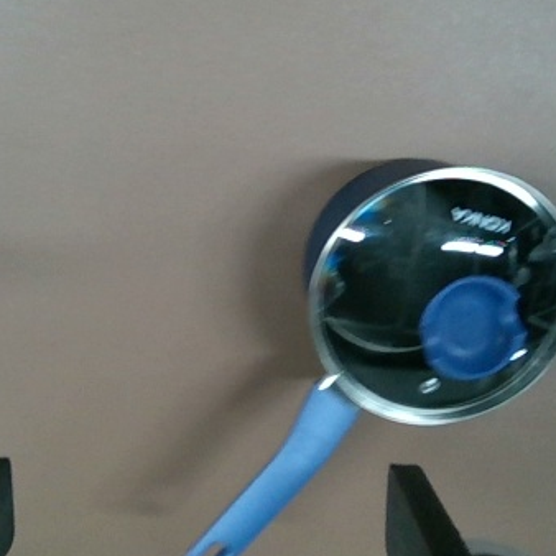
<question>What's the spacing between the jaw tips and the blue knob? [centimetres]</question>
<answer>24.6</answer>
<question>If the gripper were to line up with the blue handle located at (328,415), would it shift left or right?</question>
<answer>right</answer>
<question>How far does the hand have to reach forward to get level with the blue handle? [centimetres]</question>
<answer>25.7</answer>
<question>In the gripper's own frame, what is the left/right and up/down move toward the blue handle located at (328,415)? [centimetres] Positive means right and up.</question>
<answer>[6.8, -6.5]</answer>
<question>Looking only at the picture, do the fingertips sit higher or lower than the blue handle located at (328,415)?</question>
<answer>lower</answer>
